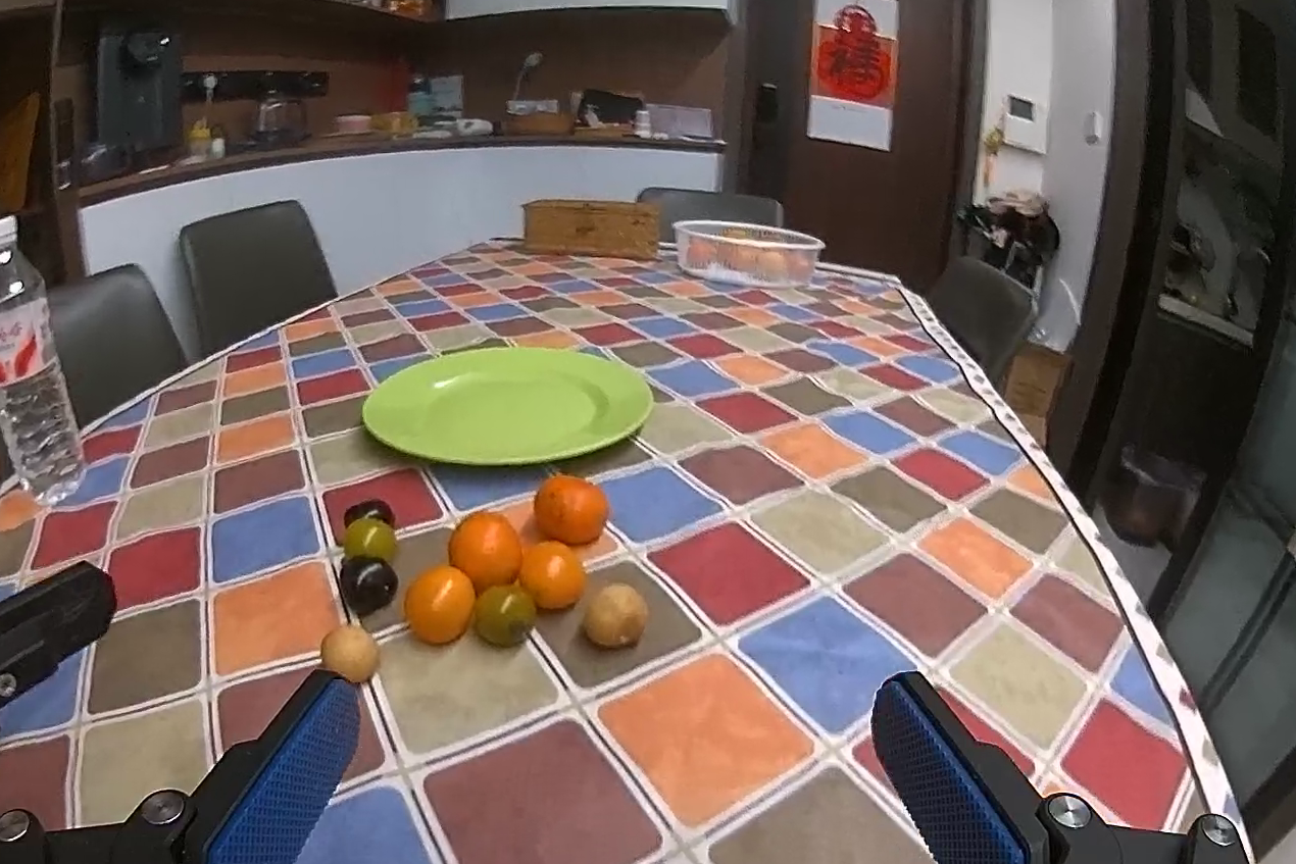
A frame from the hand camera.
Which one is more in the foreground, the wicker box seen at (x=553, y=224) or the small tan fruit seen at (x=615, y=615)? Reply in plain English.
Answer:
The small tan fruit is closer.
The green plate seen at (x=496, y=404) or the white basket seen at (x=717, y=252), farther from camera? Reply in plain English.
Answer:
I think the white basket.
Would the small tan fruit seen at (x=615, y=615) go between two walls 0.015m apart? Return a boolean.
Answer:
false
